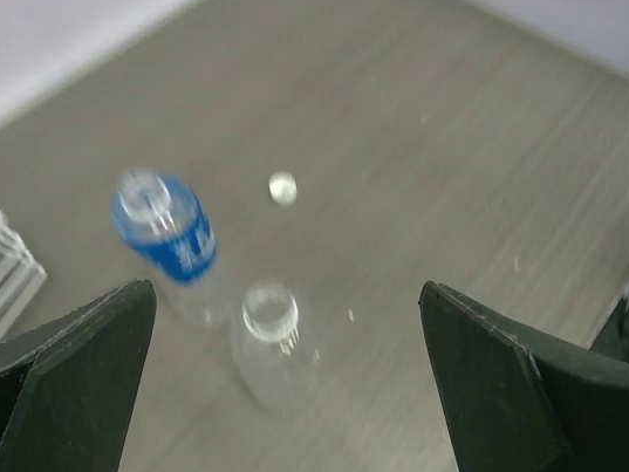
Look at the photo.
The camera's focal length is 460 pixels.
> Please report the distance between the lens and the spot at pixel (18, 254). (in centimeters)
44.2 centimeters
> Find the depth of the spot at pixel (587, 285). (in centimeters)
48.2 centimeters
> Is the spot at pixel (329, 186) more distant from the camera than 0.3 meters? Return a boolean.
true
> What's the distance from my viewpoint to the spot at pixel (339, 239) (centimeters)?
50.5 centimeters
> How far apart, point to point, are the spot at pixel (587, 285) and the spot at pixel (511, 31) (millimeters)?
394 millimeters
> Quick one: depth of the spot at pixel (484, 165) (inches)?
21.8 inches
